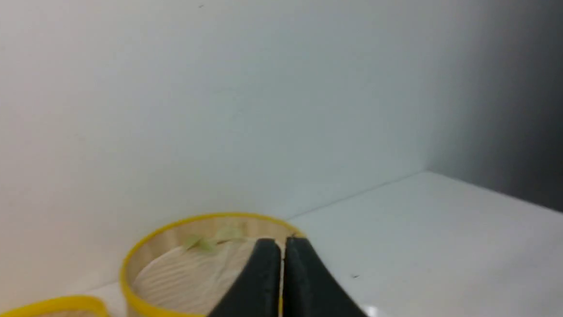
Comparing point (92, 161) with point (13, 63), the object at greater depth is point (92, 161).
Comparing point (338, 246) with point (3, 248), the object at greater depth is point (338, 246).
Comparing point (38, 266) with point (43, 62), the object at greater depth is point (38, 266).
The range from the camera to point (72, 33) is 49 cm.
The distance from point (338, 246) to point (72, 33) is 50 cm.
